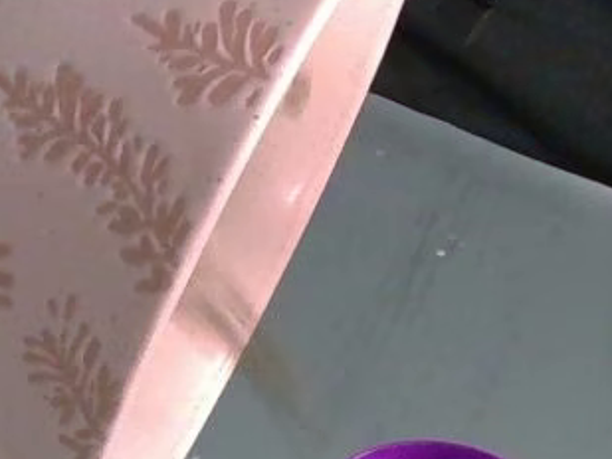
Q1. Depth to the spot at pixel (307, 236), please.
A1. approx. 876 mm

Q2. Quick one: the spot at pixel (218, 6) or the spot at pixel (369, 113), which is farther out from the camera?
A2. the spot at pixel (369, 113)

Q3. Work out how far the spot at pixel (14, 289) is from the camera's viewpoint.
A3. approx. 85 mm

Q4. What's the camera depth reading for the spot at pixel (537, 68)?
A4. approx. 880 mm

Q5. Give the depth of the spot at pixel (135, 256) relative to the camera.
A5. approx. 81 mm

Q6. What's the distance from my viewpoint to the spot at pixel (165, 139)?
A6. approx. 83 mm

